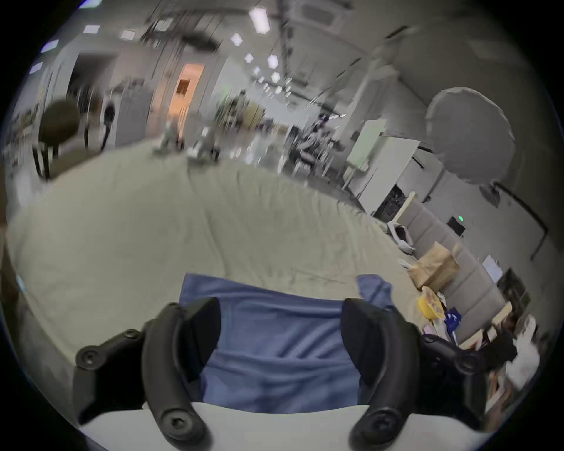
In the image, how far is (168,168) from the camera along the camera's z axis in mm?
560

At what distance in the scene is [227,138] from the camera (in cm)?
374.9

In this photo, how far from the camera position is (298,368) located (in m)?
0.222

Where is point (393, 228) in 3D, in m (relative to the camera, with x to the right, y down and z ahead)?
(0.830, 0.017, 1.070)

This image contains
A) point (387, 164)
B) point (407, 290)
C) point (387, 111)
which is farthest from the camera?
point (387, 111)

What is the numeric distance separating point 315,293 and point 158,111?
24.265 feet

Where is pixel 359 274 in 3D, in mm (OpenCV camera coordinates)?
(283, 173, 548)

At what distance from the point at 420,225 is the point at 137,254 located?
152.1cm

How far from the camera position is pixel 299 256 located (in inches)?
18.99

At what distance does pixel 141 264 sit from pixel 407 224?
1550 millimetres

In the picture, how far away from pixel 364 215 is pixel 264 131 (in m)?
6.376

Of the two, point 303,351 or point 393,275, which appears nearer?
point 303,351

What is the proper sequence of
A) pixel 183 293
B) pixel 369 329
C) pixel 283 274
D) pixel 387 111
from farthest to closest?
pixel 387 111, pixel 283 274, pixel 183 293, pixel 369 329

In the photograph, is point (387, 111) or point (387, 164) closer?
point (387, 164)

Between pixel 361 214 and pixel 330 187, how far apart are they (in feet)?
8.678

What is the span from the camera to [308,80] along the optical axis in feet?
16.677

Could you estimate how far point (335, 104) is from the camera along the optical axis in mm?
5599

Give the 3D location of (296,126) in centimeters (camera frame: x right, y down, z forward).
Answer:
(58.9, -411.0, 606.8)

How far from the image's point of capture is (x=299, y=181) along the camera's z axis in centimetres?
297.4

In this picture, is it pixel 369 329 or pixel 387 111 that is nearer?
pixel 369 329

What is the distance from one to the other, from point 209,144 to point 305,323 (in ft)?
2.897

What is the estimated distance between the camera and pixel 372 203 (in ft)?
9.653

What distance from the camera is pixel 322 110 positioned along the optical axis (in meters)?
5.760
